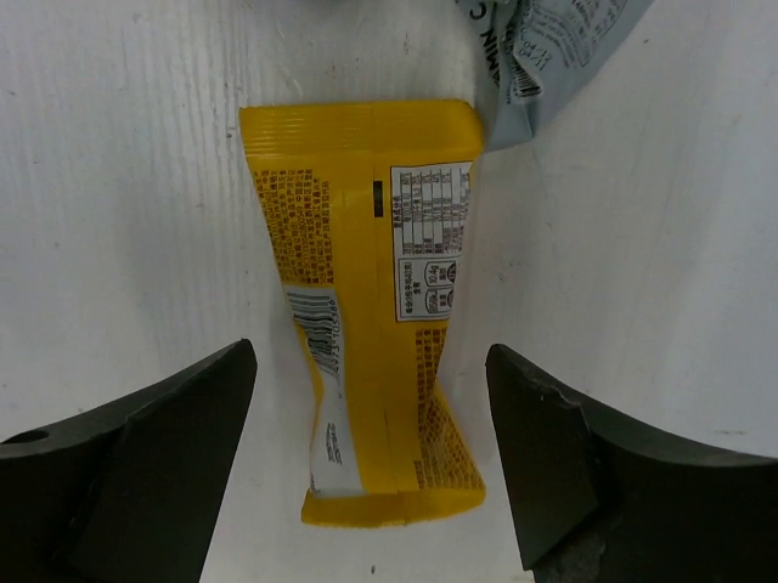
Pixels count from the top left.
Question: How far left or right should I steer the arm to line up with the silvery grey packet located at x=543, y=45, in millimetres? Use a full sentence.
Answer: The lateral shift required before the jaws line up with the silvery grey packet located at x=543, y=45 is 44 millimetres right.

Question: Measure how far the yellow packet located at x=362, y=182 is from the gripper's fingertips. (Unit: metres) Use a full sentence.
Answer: Distance from the claw tips to the yellow packet located at x=362, y=182 is estimated at 0.055 metres.

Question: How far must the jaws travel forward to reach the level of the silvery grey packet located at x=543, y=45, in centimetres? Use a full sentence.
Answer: The approach-axis offset between the TCP and the silvery grey packet located at x=543, y=45 is 3.9 centimetres.

